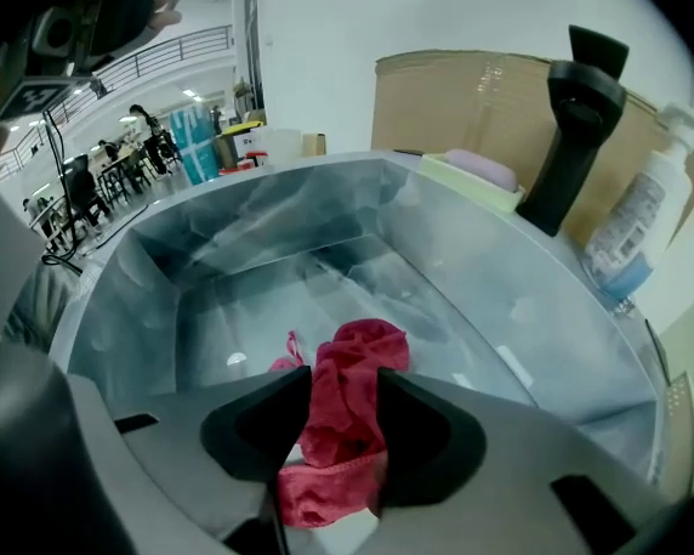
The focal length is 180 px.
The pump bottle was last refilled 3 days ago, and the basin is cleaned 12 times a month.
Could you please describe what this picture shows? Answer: A gripper holds a piece of reddish-pink fabric over a grey, marble-patterned basin, with a soap dish, a black upright fixture and a pump bottle along the rim and a large indoor space in the background.
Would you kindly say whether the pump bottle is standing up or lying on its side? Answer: The pump bottle is standing up.
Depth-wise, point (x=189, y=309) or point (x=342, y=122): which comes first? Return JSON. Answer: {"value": "point (x=189, y=309)"}
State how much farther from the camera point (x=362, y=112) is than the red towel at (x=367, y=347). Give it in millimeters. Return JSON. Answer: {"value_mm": 255}
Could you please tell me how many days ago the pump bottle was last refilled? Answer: The pump bottle was last refilled 3 days ago.
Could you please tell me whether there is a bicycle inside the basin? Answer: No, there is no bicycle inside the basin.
